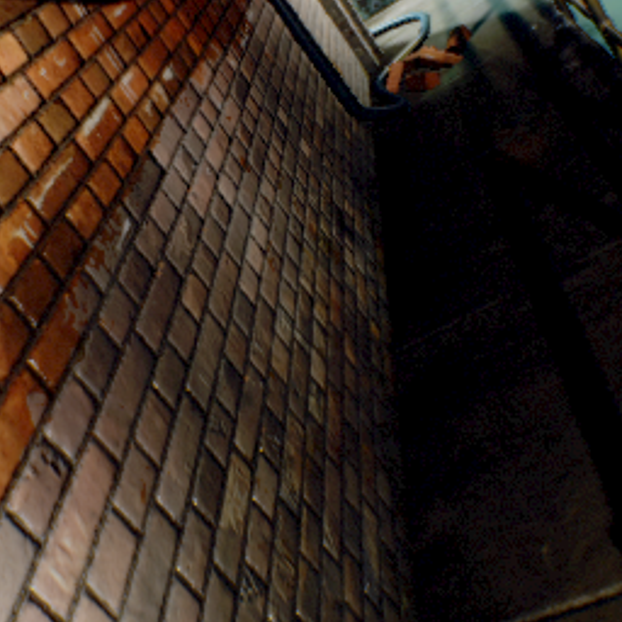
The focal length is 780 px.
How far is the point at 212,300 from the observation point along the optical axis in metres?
2.05

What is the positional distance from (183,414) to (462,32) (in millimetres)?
4561

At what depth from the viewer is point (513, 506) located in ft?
7.77

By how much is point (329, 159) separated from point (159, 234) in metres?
2.04

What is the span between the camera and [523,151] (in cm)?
381

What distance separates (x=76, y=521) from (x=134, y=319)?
50 centimetres

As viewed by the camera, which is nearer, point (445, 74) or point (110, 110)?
point (110, 110)

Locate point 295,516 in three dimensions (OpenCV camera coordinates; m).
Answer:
(-0.05, 0.47, 1.95)

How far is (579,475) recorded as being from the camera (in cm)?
232

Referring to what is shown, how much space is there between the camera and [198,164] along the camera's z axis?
7.73 feet

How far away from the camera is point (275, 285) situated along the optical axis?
97.9 inches

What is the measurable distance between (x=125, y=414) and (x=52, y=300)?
0.26 meters

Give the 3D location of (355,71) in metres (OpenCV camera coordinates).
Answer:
(0.34, -1.85, 5.82)

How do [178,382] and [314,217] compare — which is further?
[314,217]

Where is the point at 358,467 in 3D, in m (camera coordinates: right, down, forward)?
(0.13, 0.44, 2.41)

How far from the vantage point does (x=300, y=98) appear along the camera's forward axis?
3908 mm

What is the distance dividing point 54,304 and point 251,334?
0.79 metres

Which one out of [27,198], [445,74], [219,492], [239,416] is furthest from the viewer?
[445,74]

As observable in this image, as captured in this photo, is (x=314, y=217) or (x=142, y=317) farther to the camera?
(x=314, y=217)

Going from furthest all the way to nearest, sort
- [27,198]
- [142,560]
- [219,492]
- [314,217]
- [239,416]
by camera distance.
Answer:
[314,217] > [239,416] > [219,492] > [27,198] > [142,560]

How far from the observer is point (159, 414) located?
5.32ft

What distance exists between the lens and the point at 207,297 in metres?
2.03

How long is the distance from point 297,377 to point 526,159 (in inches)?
78.7
